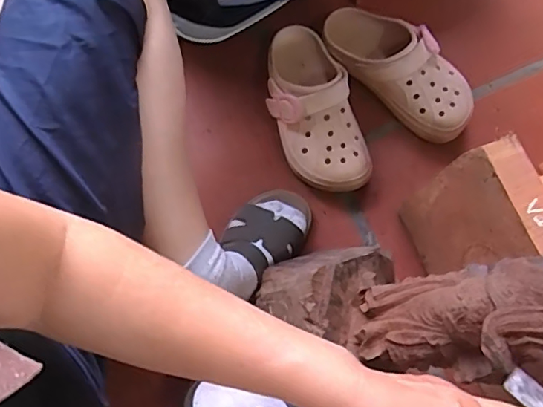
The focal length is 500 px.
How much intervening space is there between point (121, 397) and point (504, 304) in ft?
1.479

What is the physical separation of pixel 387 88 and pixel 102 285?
1.676ft

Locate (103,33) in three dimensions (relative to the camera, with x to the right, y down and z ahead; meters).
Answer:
(-0.139, -0.141, 0.421)

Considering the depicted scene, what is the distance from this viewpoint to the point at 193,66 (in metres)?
0.715

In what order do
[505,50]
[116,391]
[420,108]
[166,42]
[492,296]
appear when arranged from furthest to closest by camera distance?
[505,50]
[420,108]
[116,391]
[166,42]
[492,296]

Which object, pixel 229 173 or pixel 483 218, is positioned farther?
pixel 229 173

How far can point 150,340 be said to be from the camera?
0.307 meters

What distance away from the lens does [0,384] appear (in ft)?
0.681

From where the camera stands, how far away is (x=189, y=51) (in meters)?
0.714

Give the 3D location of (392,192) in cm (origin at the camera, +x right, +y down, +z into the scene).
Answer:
(17.2, -1.5, 71.3)

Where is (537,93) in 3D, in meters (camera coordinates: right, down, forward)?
(0.393, -0.163, 0.737)

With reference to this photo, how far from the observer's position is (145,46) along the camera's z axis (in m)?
0.454

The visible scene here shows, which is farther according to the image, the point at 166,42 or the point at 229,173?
the point at 229,173

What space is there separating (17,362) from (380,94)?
0.591 meters

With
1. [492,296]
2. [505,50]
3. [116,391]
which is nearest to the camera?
[492,296]

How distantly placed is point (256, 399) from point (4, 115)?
0.361 m

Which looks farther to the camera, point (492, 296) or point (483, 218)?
point (483, 218)

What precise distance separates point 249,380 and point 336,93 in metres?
0.424

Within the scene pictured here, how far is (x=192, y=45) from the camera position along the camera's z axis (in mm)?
718

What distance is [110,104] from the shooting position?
0.432 meters

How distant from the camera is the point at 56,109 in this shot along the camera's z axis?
417mm

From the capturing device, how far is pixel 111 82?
1.412ft

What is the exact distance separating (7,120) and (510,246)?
460mm
